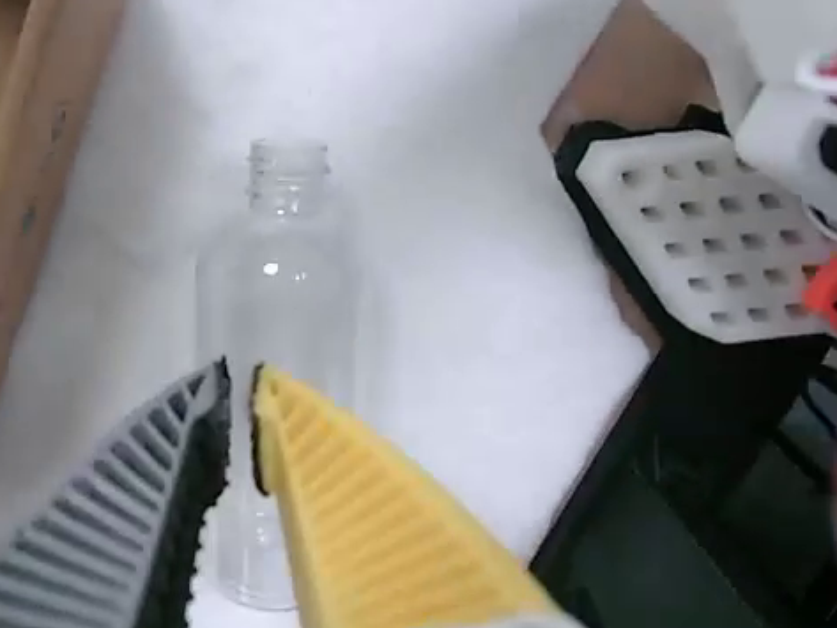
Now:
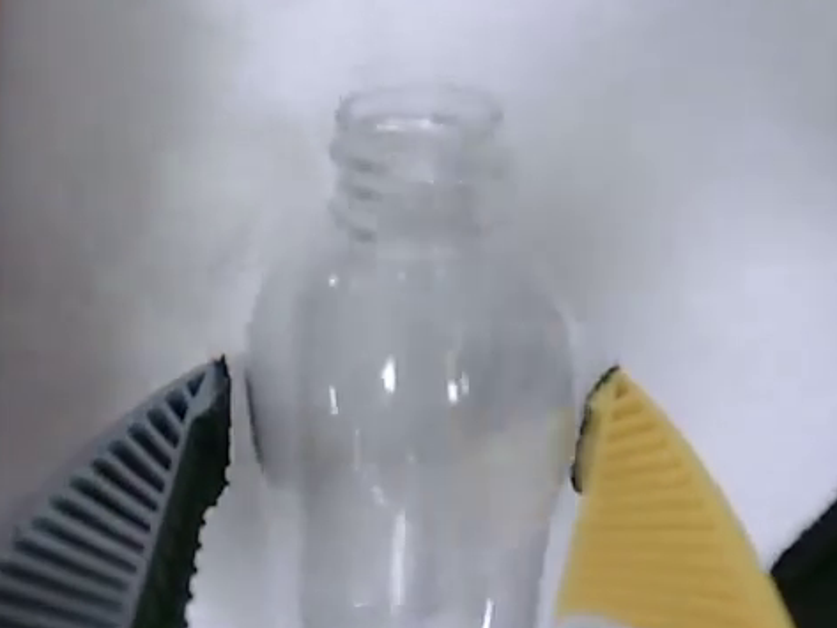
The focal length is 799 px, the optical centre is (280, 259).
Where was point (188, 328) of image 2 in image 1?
[166, 295]
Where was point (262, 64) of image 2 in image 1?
[226, 135]
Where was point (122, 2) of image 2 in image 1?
[156, 95]
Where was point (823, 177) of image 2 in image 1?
[542, 231]
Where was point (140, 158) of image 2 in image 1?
[152, 182]
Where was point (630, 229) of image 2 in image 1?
[433, 254]
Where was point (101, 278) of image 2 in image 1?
[118, 256]
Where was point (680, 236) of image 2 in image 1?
[462, 261]
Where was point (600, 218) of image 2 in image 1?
[415, 245]
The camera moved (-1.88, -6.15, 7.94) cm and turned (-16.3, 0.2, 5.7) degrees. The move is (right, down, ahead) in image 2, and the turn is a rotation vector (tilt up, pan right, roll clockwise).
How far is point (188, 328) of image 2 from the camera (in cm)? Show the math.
In image 1: (166, 295)
Lens distortion: small
Corrected for the turn = (166, 295) rotated by (16.3, -0.2, -5.7) degrees = (153, 76)
Parallax in y = 76 - 328 = -252 px
Pixels from centre = 76 - 259 = -183 px
Depth = (focal length · move down - pixels from centre · move ahead) / parallax = (799 · (-6.15) - (-183) · 7.94) / (-252) = (-4913.85 - (-1453.02)) / (-252) = -3460.83 / (-252) = 13.7 cm
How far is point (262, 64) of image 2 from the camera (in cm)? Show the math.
In image 1: (226, 135)
Lens distortion: small
Corrected for the turn = (226, 135) rotated by (16.3, -0.2, -5.7) degrees = (193, -108)
Parallax in y = -108 - 64 = -172 px
Pixels from centre = -108 - 259 = -367 px
Depth = (focal length · move down - pixels from centre · move ahead) / parallax = (799 · (-6.15) - (-367) · 7.94) / (-172) = (-4913.85 - (-2913.98)) / (-172) = -1999.87 / (-172) = 11.6 cm
